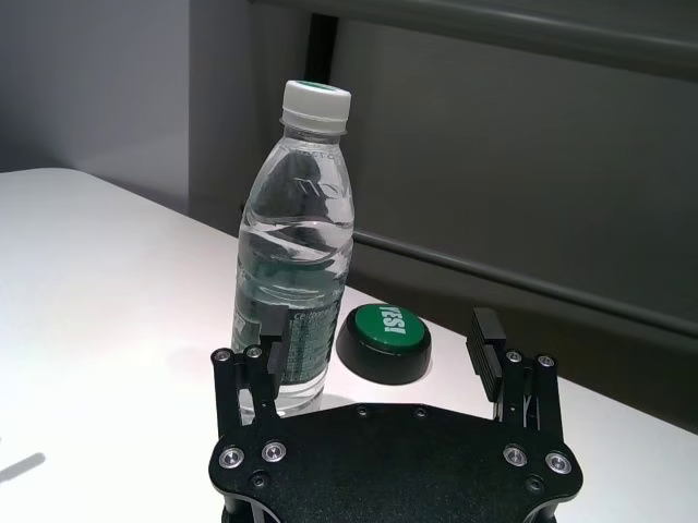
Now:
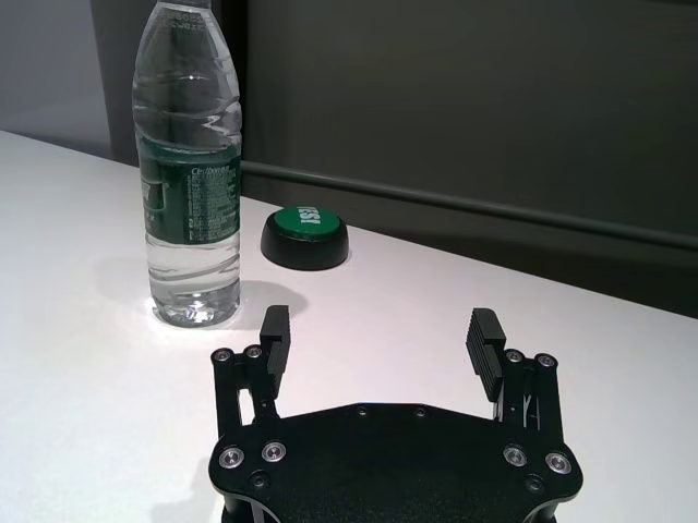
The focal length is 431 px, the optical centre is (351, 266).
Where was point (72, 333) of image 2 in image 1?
[135, 455]
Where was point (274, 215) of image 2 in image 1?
[354, 313]
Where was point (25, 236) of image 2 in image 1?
[99, 311]
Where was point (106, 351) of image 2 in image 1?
[169, 485]
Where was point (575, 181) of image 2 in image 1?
[666, 271]
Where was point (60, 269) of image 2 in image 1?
[129, 359]
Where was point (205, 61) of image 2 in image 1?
[327, 202]
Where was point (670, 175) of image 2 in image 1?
out of view
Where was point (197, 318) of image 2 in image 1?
hidden
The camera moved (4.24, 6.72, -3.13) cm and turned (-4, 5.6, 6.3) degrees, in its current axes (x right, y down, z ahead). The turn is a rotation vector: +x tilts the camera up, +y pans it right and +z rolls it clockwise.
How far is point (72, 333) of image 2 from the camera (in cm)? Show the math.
Same point in image 1: (135, 455)
Lens distortion: small
Without the rotation = (135, 455) rotated by (4, -5.6, -6.3) degrees = (109, 454)
Parallax in y = 454 - 333 = 121 px
Pixels from centre = 454 - 266 = 188 px
Depth = (focal length * move down - pixels from centre * move ahead) / parallax = (431 * 6.72 - 188 * (-3.13)) / 121 = (2896.32 - (-588.44)) / 121 = 3484.76 / 121 = 28.8 cm
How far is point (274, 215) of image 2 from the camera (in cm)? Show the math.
Same point in image 1: (354, 313)
Lens distortion: small
Without the rotation = (354, 313) rotated by (4, -5.6, -6.3) degrees = (315, 285)
Parallax in y = 285 - 215 = 70 px
Pixels from centre = 285 - 266 = 19 px
Depth = (focal length * move down - pixels from centre * move ahead) / parallax = (431 * 6.72 - 19 * (-3.13)) / 70 = (2896.32 - (-59.47)) / 70 = 2955.79 / 70 = 42.2 cm
